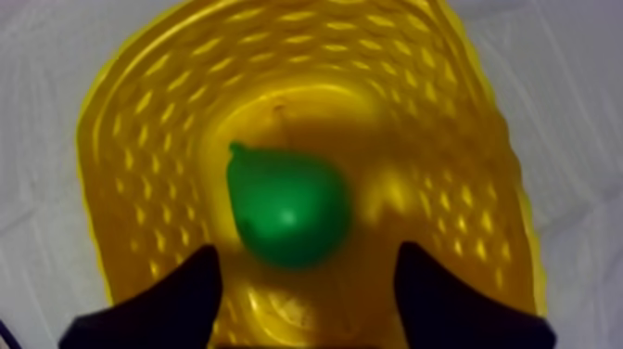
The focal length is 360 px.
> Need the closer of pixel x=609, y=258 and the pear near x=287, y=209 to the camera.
The pear near x=287, y=209
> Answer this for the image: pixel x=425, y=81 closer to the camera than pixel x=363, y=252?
Yes
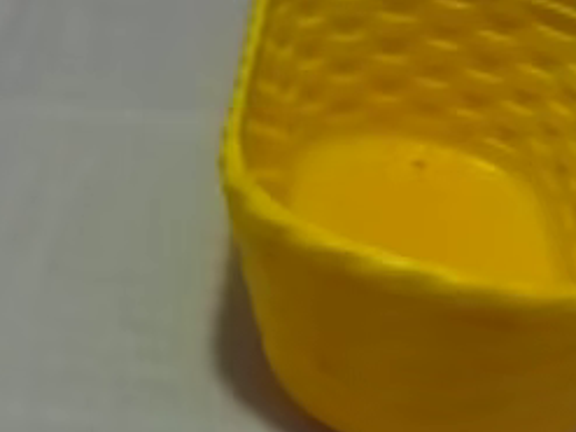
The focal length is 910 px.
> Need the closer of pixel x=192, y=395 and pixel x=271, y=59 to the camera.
Pixel x=192, y=395
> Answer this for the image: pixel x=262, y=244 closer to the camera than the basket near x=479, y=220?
Yes
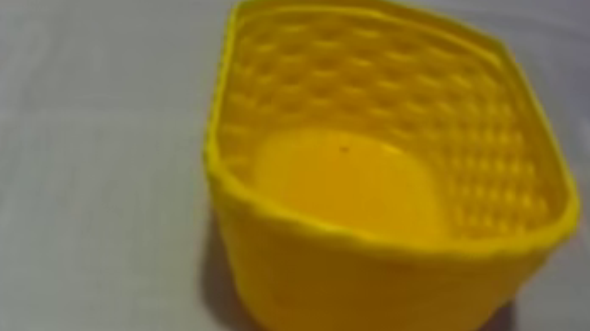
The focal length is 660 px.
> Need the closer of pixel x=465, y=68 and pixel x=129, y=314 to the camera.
Pixel x=129, y=314
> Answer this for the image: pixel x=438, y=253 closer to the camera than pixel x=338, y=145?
Yes
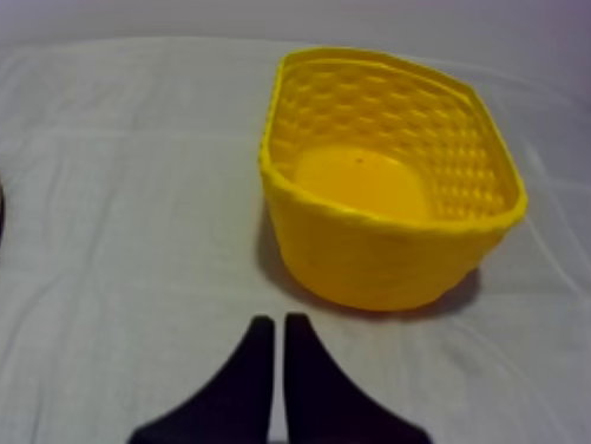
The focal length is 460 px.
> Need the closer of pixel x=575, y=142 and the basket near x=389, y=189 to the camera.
The basket near x=389, y=189
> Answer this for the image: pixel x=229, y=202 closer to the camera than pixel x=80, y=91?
Yes
